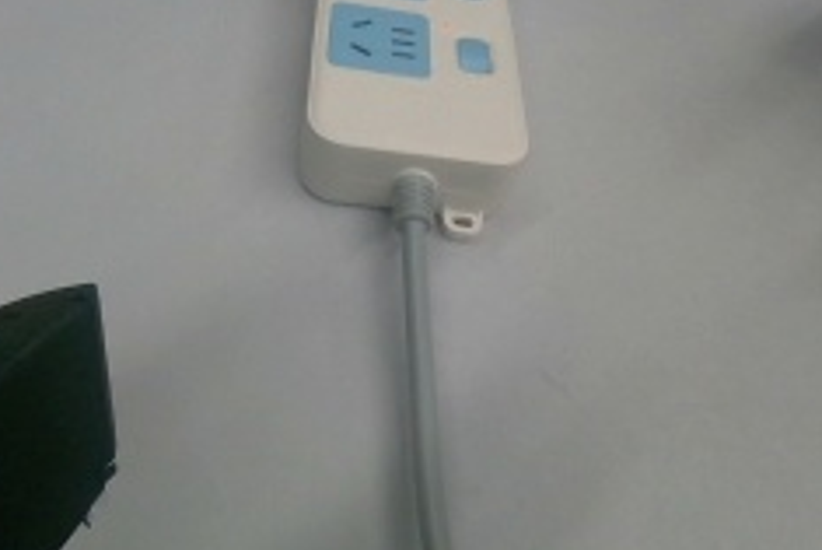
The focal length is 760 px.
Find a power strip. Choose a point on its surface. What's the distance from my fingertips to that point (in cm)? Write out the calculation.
Where the fingertips would meet: at (474, 310), depth ≈ 11.4 cm
Power strip: at (417, 85), depth ≈ 24.7 cm
Forward = object depth − fingertip depth = 24.7 − 11.4 = 13.3 cm
Right of the fingertips ≈ -0.7 cm
Down from the fingertips ≈ -6.4 cm
Total distance = √(forward² + right² + down²) = √(13.3² + (-0.7)² + (-6.4)²) = 14.8 cm
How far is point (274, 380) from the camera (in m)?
0.210
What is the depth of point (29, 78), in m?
0.256
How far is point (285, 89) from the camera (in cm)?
27.6
